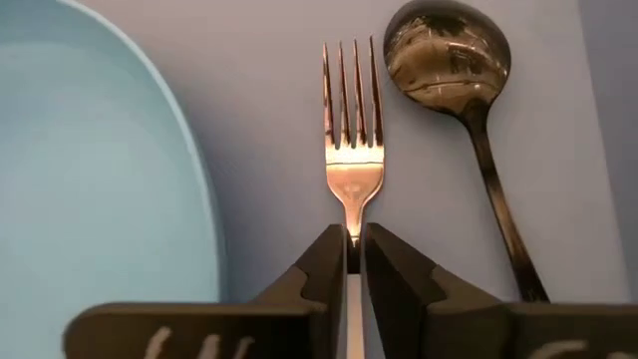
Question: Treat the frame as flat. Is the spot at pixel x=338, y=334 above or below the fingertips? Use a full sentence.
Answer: In the frame, the spot at pixel x=338, y=334 is below the fingertips.

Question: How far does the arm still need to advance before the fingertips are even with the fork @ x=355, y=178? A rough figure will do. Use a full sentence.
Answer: For the fingertips to be even with the fork @ x=355, y=178, the arm must advance 1 cm.

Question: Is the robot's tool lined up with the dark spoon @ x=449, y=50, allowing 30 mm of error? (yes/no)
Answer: no

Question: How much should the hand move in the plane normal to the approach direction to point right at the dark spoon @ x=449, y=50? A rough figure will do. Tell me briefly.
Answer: The gripper should go 3 cm right and 6 cm up.

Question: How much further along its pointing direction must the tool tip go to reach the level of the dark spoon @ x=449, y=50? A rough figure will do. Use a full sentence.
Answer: The forward offset of the dark spoon @ x=449, y=50 from the gripper's fingertips along the approach axis is 2 cm.

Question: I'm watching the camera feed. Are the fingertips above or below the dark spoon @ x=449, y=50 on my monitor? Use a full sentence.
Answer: In the picture, the fingertips are below the dark spoon @ x=449, y=50.

